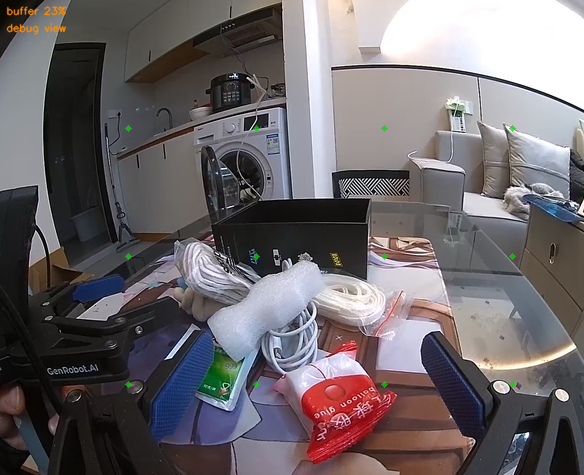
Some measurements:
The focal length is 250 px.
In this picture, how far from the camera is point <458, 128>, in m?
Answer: About 1.261 m.
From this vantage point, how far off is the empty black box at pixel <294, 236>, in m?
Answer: About 0.260 m.
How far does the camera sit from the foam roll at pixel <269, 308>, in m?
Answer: About 0.166 m.
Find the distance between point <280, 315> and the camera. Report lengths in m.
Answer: About 0.167 m.
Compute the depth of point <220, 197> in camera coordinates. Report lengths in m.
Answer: About 1.119 m.
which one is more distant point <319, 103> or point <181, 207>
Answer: Point <181, 207>.
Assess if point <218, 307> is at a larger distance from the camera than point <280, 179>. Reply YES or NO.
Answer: NO.
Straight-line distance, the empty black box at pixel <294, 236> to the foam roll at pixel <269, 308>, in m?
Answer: About 0.107 m.
